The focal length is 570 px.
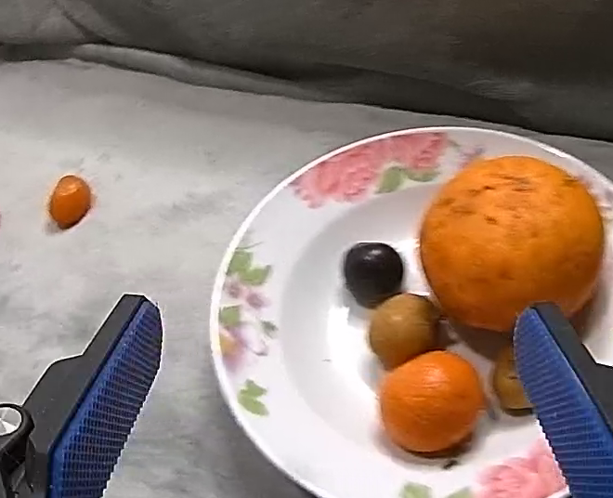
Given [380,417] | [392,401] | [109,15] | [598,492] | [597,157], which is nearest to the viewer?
[598,492]

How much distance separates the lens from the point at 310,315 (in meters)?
0.238

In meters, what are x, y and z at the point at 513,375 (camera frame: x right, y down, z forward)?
(0.072, 0.047, 0.190)

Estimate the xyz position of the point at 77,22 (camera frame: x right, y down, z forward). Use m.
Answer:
(-0.185, -0.173, 0.403)

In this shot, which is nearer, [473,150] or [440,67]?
[473,150]

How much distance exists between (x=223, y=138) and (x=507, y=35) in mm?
171

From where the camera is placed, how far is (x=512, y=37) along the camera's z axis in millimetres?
256

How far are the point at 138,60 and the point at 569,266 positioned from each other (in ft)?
1.107

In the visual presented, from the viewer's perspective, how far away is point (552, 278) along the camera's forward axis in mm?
179

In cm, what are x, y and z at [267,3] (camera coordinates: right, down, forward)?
(-2.3, -13.7, 29.9)

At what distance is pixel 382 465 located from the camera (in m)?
0.184

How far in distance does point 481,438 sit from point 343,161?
13.8 centimetres

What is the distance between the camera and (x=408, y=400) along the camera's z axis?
0.181 m

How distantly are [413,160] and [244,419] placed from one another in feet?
0.470

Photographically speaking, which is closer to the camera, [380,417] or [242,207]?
[380,417]

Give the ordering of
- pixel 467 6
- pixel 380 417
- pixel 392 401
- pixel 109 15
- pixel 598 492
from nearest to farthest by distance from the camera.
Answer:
1. pixel 598 492
2. pixel 392 401
3. pixel 380 417
4. pixel 467 6
5. pixel 109 15

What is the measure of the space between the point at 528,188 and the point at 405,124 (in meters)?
0.132

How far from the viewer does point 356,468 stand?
0.181 m

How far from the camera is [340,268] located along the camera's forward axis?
0.252m

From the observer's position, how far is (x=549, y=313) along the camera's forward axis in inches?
4.21

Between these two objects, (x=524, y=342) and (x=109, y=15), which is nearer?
(x=524, y=342)

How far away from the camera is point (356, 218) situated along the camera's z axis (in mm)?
259

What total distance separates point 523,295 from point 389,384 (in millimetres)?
54
